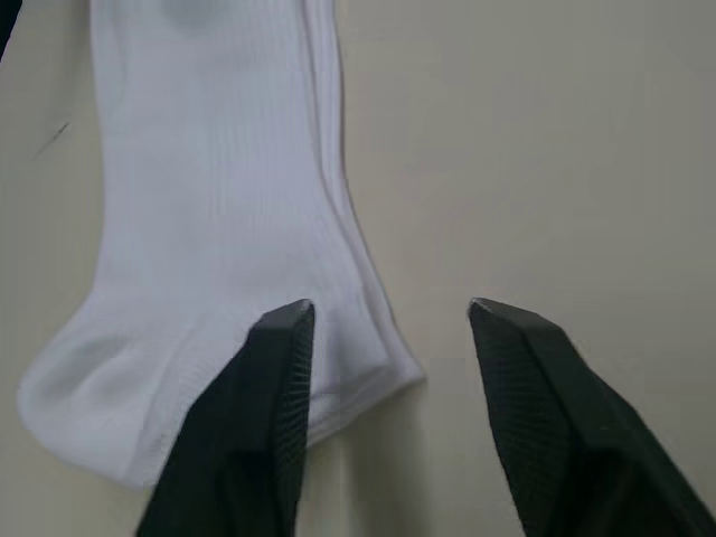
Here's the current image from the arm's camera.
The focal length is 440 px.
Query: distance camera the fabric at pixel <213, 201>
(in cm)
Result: 14.4 centimetres
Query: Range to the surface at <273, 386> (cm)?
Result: 6.5 centimetres
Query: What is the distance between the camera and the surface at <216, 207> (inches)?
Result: 5.6 inches
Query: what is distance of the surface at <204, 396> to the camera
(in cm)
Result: 6.5 centimetres
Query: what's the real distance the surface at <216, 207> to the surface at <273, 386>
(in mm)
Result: 93 millimetres
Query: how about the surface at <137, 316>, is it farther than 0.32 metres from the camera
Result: No
